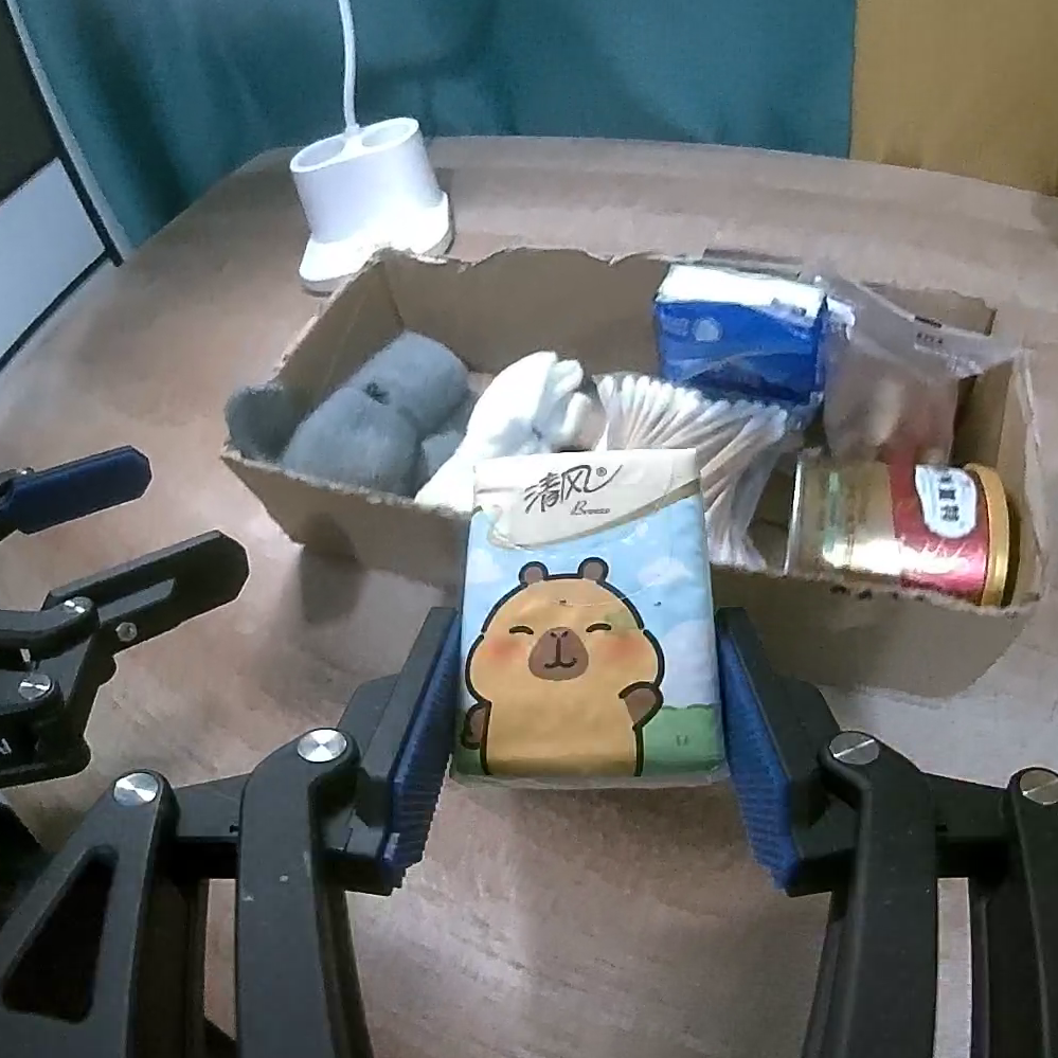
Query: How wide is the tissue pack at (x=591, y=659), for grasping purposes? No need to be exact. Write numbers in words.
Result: four centimetres
